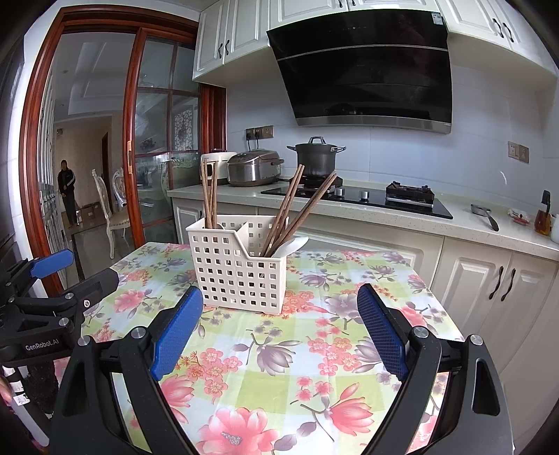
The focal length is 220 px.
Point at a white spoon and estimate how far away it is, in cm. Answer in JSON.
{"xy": [292, 245], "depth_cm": 29.9}
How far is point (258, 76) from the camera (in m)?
1.299
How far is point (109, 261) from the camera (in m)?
2.004
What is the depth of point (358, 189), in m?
1.043
